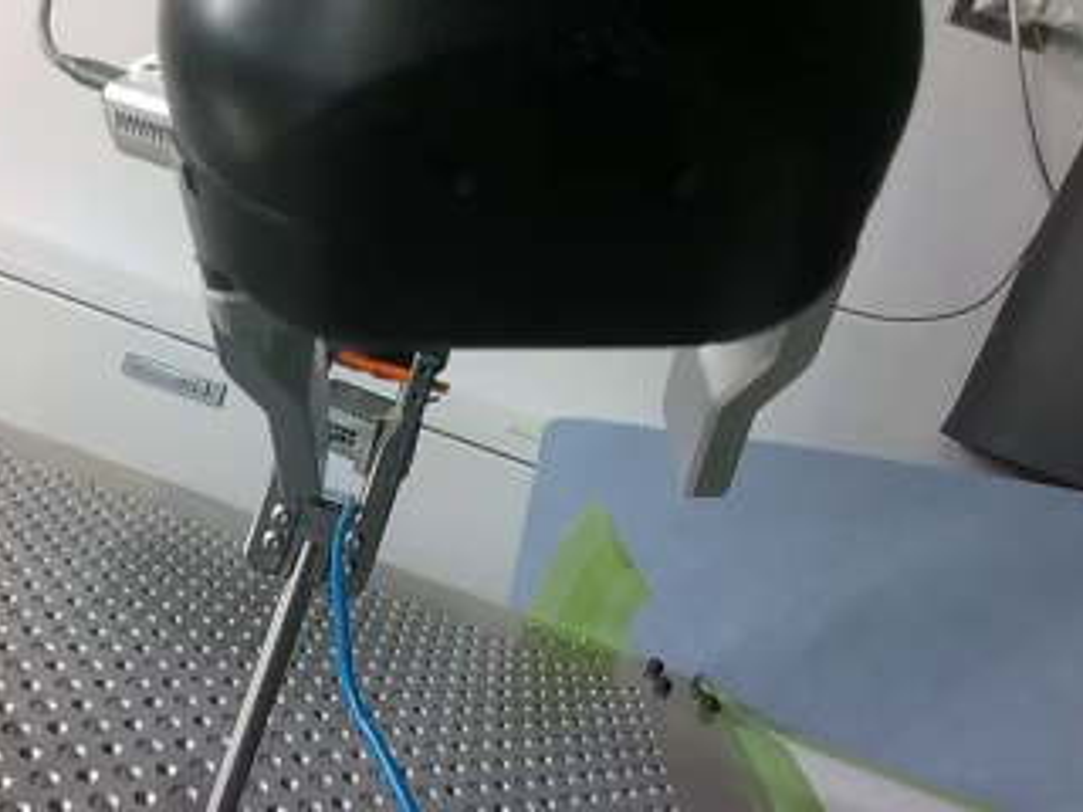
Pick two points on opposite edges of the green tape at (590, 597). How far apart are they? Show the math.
Real span ≈ 6.7 cm
Opposite edges: (555, 556), (645, 601)
Span in the image = √((645 − 555)² + (601 − 556)²) = 101 px
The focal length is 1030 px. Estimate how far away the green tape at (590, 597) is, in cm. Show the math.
Depth = focal length × real span / span in the image = 1030 × 6.7 / 101 = 68.3 cm
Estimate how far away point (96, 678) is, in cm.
39.9
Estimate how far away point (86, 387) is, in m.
1.094
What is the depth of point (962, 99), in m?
1.185
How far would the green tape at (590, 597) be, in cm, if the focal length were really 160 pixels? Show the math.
Depth = focal length × real span / span in the image = 160 × 6.7 / 101 = 10.6 cm
